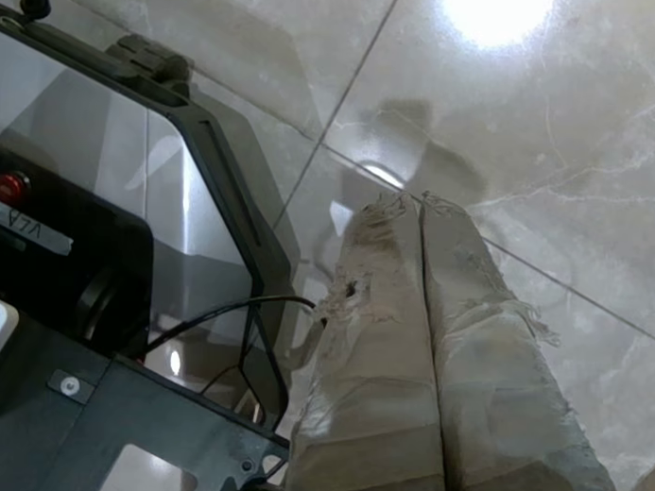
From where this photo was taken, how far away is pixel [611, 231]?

54.7 cm

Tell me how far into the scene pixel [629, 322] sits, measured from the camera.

56.1 cm

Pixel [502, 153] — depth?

55.8 cm

